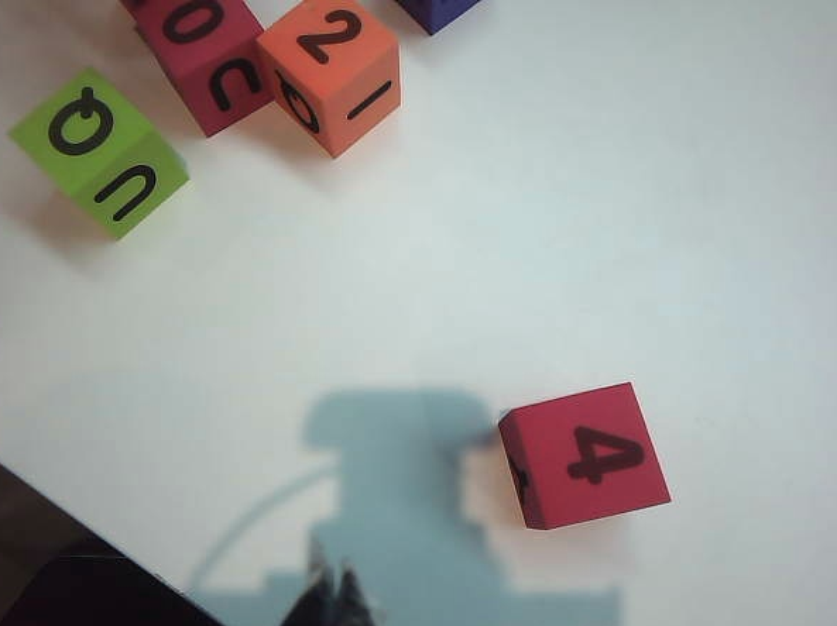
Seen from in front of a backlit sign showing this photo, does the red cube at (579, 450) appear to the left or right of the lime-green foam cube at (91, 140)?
Right
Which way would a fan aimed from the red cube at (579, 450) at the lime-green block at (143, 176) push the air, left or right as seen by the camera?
Left
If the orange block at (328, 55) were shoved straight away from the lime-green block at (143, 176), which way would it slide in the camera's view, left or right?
Right
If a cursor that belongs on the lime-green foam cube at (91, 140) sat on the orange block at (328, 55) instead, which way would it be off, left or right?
Right
